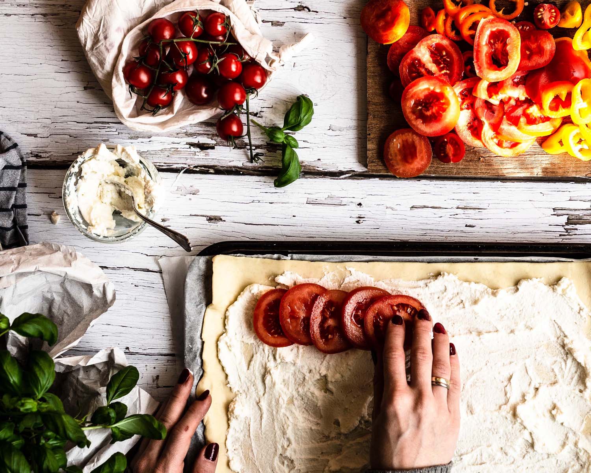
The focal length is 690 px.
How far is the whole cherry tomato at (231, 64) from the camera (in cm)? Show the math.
Edges: (229, 52), (229, 79)
Real size ≈ 2.5 cm
Size in the image = 79 - 52 = 27 px
Depth = focal length * real size / size in the image = 690 * 2.5 / 27 = 63.9 cm
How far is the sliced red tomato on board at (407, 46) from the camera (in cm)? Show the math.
Edges: (421, 27), (389, 69)
Real size ≈ 5.2 cm
Size in the image = sqrt((421 - 389)^2 + (69 - 27)^2) = 53 px
Depth = focal length * real size / size in the image = 690 * 5.2 / 53 = 67.7 cm
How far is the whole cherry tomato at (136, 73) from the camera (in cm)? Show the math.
Edges: (124, 74), (153, 74)
Real size ≈ 2.8 cm
Size in the image = 153 - 124 = 29 px
Depth = focal length * real size / size in the image = 690 * 2.8 / 29 = 66.6 cm
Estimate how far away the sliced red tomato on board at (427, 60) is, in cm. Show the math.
Edges: (399, 65), (463, 65)
Real size ≈ 6.2 cm
Size in the image = 463 - 399 = 64 px
Depth = focal length * real size / size in the image = 690 * 6.2 / 64 = 66.8 cm
